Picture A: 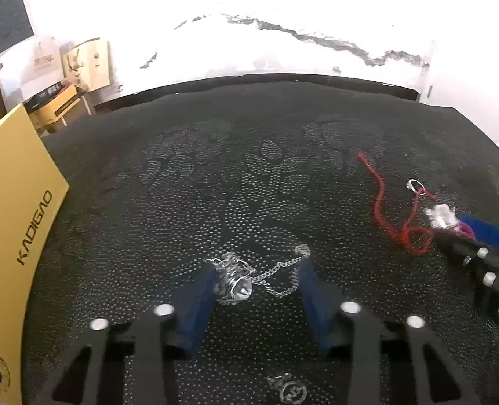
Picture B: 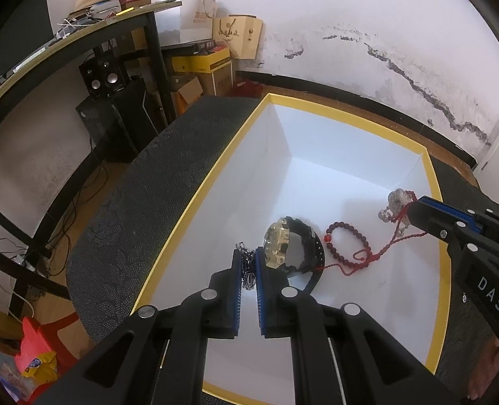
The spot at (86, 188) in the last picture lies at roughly 85.7cm from the camera.
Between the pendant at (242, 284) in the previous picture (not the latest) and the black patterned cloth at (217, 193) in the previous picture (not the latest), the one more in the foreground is the pendant.
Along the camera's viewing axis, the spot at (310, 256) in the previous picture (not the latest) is 12.9cm out.
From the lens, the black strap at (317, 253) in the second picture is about 21.1cm away.
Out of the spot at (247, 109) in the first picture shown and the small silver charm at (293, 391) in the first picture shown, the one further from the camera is the spot at (247, 109) in the first picture shown.
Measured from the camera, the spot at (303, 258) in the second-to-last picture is 12.8cm away.
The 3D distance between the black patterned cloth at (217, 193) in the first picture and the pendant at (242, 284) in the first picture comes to 7.2cm.
